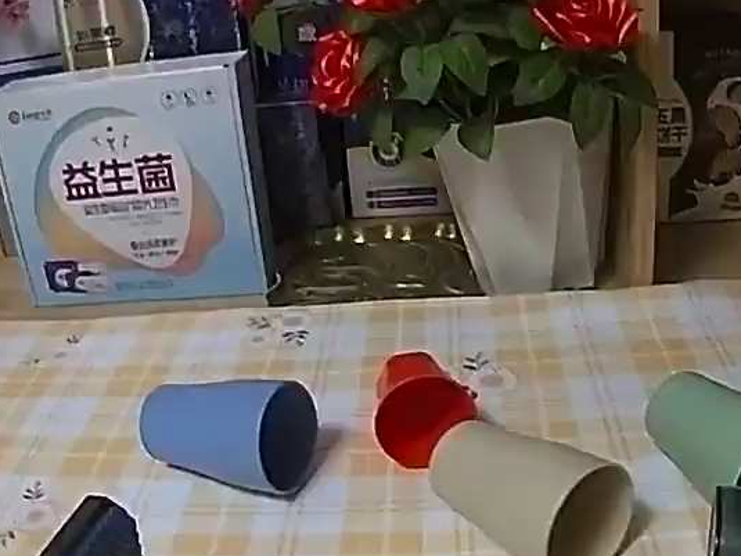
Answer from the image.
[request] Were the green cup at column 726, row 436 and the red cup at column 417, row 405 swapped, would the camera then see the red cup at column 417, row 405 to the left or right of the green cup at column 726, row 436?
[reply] right
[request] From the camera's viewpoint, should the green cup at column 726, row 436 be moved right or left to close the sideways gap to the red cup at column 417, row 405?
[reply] left
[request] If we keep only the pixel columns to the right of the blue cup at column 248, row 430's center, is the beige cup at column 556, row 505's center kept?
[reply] yes
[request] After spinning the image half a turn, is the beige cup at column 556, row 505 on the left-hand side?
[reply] yes
